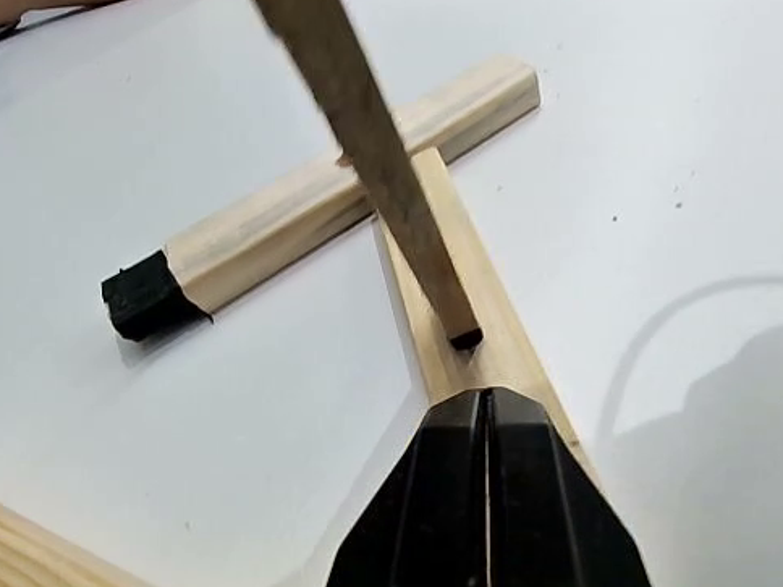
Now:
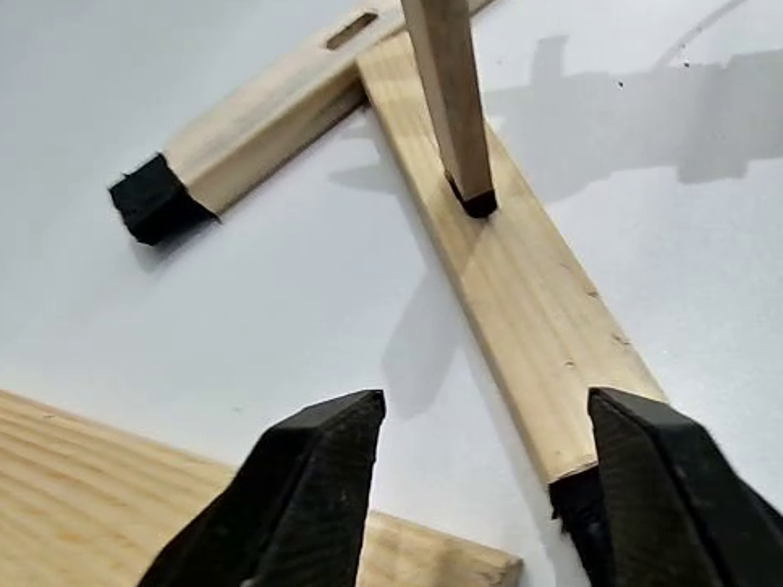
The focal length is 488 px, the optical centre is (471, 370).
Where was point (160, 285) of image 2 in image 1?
[141, 383]
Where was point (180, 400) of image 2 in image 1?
[129, 510]
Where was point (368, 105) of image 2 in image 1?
[374, 219]
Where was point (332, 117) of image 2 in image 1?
[337, 227]
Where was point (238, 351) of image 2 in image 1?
[202, 459]
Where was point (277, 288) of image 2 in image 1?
[256, 393]
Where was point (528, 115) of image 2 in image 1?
[525, 241]
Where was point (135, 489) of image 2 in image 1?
out of view
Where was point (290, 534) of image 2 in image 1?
on the gripper
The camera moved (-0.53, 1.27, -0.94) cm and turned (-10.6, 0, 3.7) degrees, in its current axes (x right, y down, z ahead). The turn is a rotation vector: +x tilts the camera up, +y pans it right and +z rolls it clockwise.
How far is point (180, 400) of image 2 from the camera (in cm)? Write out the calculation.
Same point in image 1: (129, 510)
Lens distortion: small
With the camera's turn undone = (129, 510) rotated by (10.6, 0, -3.7) degrees = (149, 437)
Shift in y = 437 - 400 = 37 px
Pixels from centre = 437 - 370 = 67 px
Depth = (focal length × move down - pixels from centre × move ahead) / shift = (488 × 1.27 - 67 × (-0.94)) / 37 = (619.76 - (-62.98)) / 37 = 682.74 / 37 = 18.5 cm
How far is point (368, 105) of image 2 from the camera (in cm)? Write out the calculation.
Same point in image 1: (374, 219)
Lens distortion: small
With the camera's turn undone = (374, 219) rotated by (10.6, 0, -3.7) degrees = (353, 120)
Shift in x = 353 - 368 = -15 px
Pixels from centre = 353 - 471 = -118 px
Depth = (focal length × move right - pixels from centre × move ahead) / shift = (488 × (-0.53) - (-118) × (-0.94)) / (-15) = (-258.64 - 110.92) / (-15) = -369.56 / (-15) = 24.6 cm
